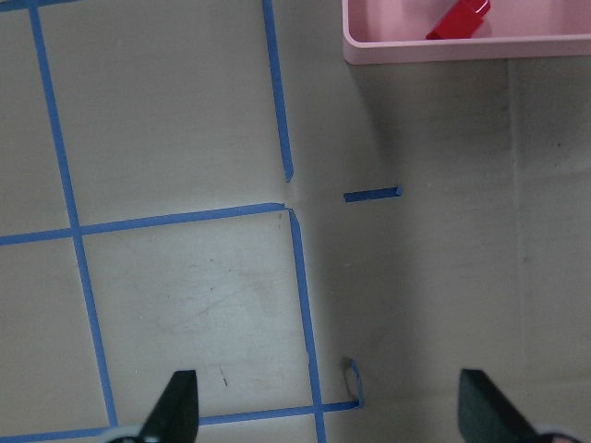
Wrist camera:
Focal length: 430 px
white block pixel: not in frame
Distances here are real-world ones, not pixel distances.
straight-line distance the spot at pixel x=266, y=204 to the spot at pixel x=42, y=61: 27.8 cm
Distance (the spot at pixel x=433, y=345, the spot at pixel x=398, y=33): 33.7 cm
